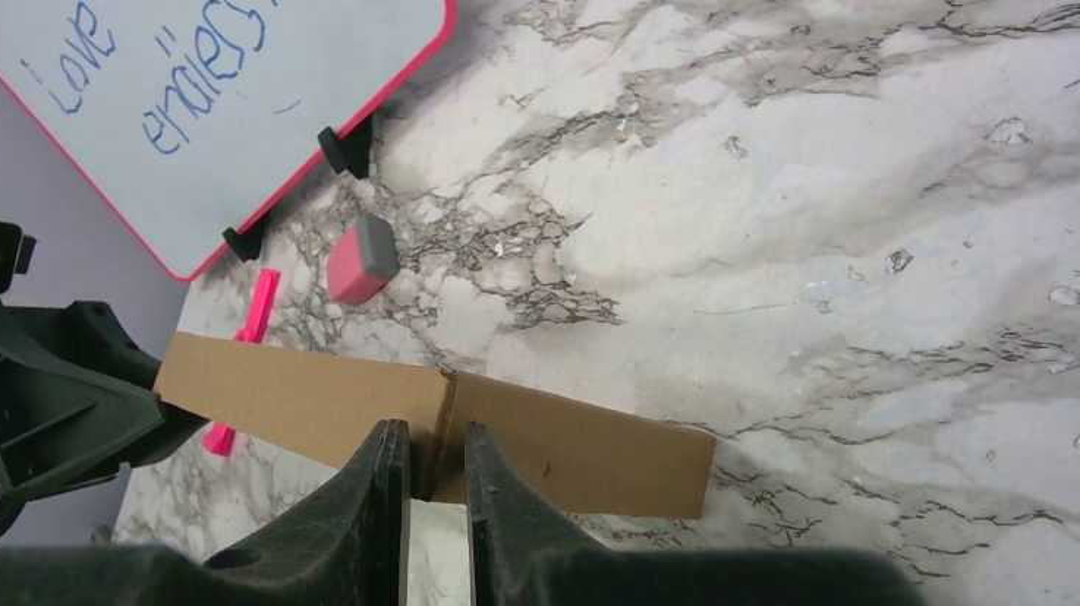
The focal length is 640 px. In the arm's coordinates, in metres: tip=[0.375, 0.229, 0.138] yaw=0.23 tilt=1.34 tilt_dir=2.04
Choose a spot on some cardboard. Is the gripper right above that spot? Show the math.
Cardboard: at (611, 461)
Going straight down, the gripper lands at: (573, 464)
Error right in the image ≈ 0.005 m
Error up in the image ≈ 0.002 m
Image right, in the arm's axes = (cos(yaw), sin(yaw)) = (cos(0.23), sin(0.23)) = (0.974, 0.228)
Image up, in the arm's axes = (-sin(yaw), cos(yaw)) = (-0.228, 0.974)
Move = error right · image right + error up · image up = 0.005 · (0.974, 0.228) + 0.002 · (-0.228, 0.974) = (0.004, 0.003) m
Target = tip + move = (0.375, 0.229) + (0.004, 0.003) = (0.379, 0.232) m
Length of the move = √(0.004² + 0.003²) = 0.005 m
Lined up (within 0.02 m)? 0.005 < 0.02, so yes
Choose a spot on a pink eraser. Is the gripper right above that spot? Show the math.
Pink eraser: at (361, 267)
Going straight down, the gripper lands at: (573, 464)
Error right in the image ≈ -0.183 m
Error up in the image ≈ 0.155 m
Image right, in the arm's axes = (cos(yaw), sin(yaw)) = (cos(0.23), sin(0.23)) = (0.974, 0.228)
Image up, in the arm's axes = (-sin(yaw), cos(yaw)) = (-0.228, 0.974)
Move = error right · image right + error up · image up = -0.183 · (0.974, 0.228) + 0.155 · (-0.228, 0.974) = (-0.214, 0.109) m
Target = tip + move = (0.375, 0.229) + (-0.214, 0.109) = (0.161, 0.338) m
Length of the move = √((-0.214)² + 0.109²) = 0.240 m
Lined up (within 0.02 m)? 0.240 ≥ 0.02, so no
